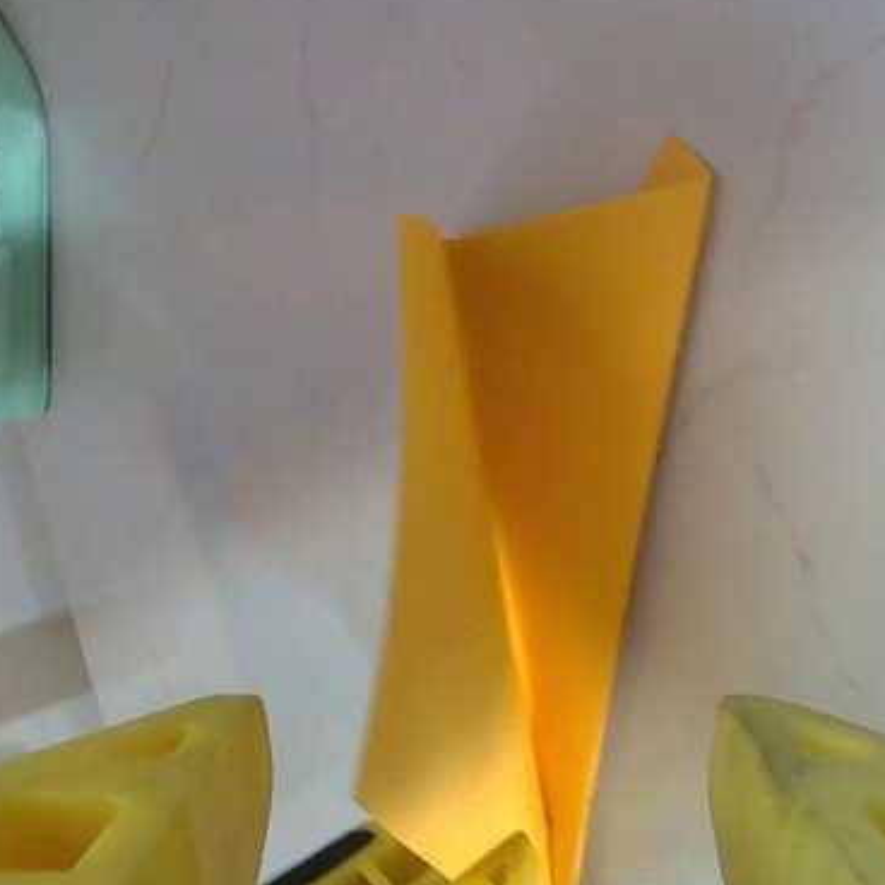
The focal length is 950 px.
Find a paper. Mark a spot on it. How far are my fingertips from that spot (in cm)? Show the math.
Where the fingertips would meet: at (492, 744), depth: about 9.4 cm
Paper: at (544, 321), depth: about 20.9 cm
Ahead = object depth - fingertip depth = 20.9 - 9.4 = 11.5 cm
Right of the fingertips: about 1.3 cm
Down from the fingertips: about -5.3 cm
Total distance = sqrt(ahead^2 + right^2 + down^2) = sqrt(11.5^2 + 1.3^2 + (-5.3)^2) = 12.7 cm
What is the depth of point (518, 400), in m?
0.221
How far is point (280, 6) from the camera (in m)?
0.279
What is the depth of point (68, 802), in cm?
7.1
